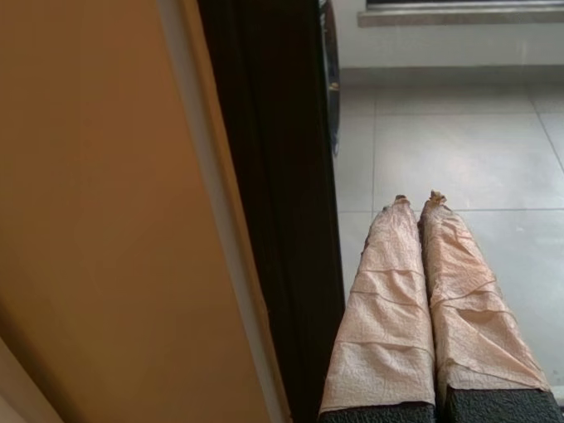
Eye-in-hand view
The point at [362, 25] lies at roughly 198.9 centimeters from the camera.
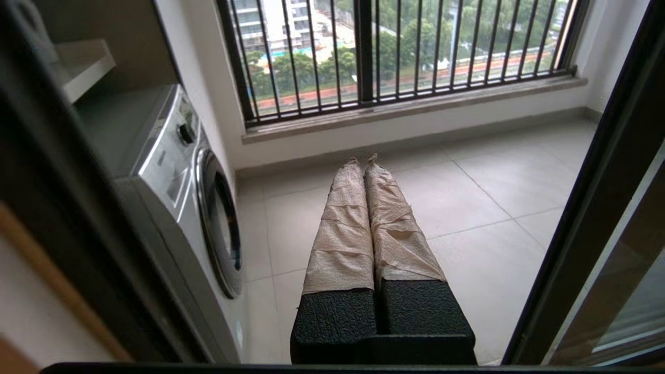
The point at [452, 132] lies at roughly 225.2 centimeters from the camera.
